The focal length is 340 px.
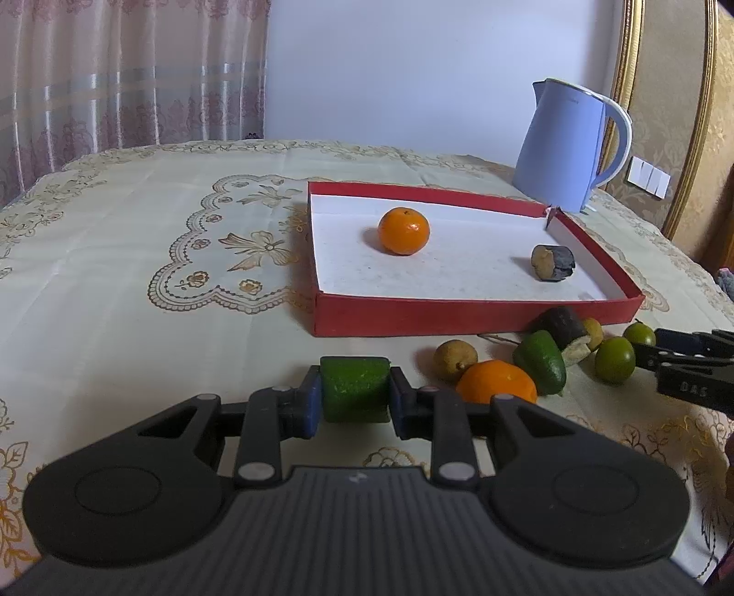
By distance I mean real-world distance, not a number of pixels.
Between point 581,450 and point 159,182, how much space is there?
0.50 metres

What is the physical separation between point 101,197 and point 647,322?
679 millimetres

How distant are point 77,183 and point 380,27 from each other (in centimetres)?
103.7

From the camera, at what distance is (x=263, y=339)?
20.2 centimetres

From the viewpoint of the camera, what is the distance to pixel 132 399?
149mm

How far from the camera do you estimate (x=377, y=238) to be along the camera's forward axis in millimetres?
318

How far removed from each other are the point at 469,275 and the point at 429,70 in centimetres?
100.0

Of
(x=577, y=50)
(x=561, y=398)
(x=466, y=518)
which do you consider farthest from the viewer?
(x=577, y=50)

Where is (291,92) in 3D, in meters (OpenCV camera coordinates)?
(-0.251, -0.751, 1.123)

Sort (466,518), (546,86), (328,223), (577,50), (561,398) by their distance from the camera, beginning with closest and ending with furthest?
(466,518)
(561,398)
(328,223)
(546,86)
(577,50)

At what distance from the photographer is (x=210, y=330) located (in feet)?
0.66

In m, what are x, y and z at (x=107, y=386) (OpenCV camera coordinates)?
(-0.142, 0.054, 0.151)

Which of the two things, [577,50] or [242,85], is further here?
[242,85]

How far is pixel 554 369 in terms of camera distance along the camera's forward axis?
0.589 ft

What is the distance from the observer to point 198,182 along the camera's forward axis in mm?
397

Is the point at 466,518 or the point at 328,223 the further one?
the point at 328,223

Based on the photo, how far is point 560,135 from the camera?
0.46 meters

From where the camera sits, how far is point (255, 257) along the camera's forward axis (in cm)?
27.3

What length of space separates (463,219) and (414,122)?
0.88 meters

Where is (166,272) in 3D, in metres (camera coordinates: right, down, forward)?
(-0.152, -0.015, 0.242)

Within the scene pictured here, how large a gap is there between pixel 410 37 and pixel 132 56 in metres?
0.87

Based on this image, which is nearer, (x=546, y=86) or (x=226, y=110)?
(x=546, y=86)

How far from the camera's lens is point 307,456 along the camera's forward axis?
0.14 meters
